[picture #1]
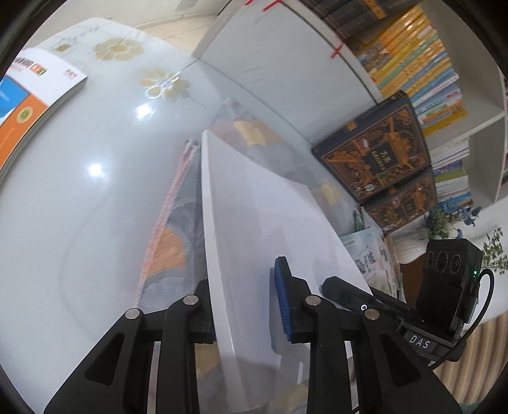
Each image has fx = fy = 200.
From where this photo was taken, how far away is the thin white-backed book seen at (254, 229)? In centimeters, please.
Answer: roughly 14.3 centimetres
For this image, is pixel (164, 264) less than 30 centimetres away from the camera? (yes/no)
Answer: yes
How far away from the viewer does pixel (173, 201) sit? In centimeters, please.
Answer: roughly 15.4 centimetres
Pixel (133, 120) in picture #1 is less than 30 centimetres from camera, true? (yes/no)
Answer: yes
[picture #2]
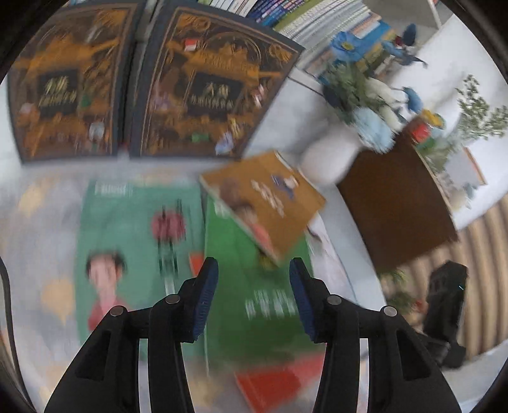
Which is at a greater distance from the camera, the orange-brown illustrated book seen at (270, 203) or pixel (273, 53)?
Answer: the orange-brown illustrated book seen at (270, 203)
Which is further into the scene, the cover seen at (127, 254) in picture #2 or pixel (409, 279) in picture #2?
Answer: pixel (409, 279) in picture #2
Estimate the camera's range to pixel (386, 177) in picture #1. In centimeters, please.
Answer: roughly 37.6 centimetres
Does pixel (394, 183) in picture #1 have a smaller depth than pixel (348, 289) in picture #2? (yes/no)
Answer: no
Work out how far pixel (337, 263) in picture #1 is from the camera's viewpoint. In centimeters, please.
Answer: roughly 17.8 centimetres
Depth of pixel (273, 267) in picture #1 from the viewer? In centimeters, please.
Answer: roughly 13.0 centimetres
